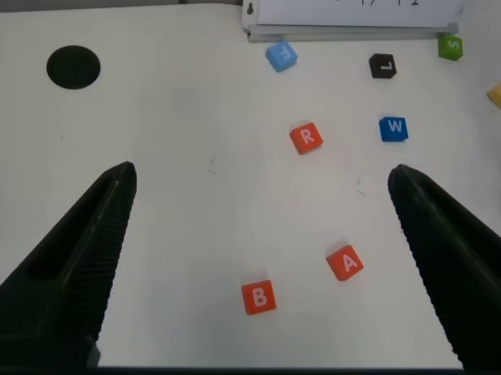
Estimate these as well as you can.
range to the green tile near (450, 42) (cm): 49.4
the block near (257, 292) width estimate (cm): 3.0
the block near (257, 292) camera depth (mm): 349
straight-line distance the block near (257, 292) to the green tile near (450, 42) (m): 0.463
